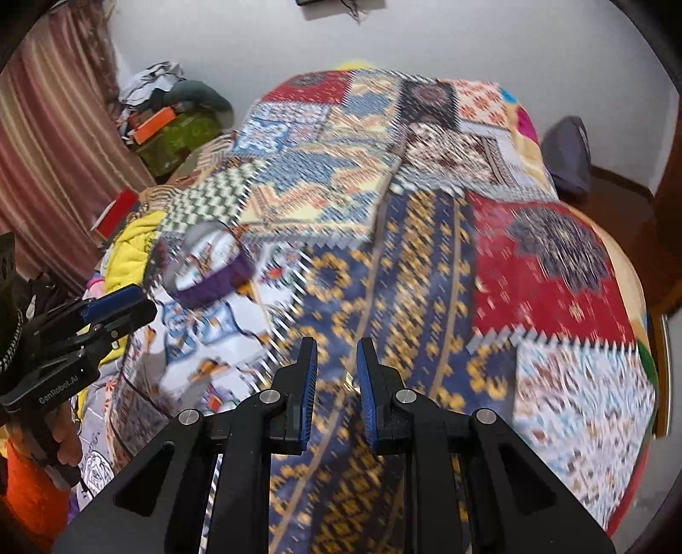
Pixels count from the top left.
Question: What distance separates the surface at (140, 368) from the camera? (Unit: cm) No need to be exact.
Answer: 21 cm

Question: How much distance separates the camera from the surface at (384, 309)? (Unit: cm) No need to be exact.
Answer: 21 cm

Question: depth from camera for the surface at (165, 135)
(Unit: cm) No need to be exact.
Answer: 115 cm

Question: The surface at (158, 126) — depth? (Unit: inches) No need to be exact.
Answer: 43 in

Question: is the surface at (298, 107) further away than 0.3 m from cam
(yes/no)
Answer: yes

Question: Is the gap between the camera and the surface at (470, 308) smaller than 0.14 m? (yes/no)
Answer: no

